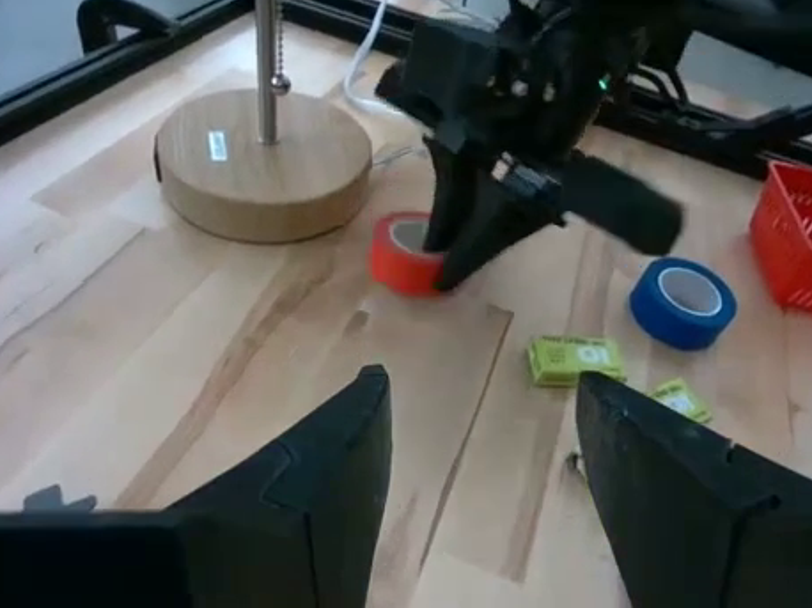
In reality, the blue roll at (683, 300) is 0.06 m wide.
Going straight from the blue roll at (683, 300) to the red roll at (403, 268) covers 0.18 m.
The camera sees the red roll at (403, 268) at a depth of 0.33 m.
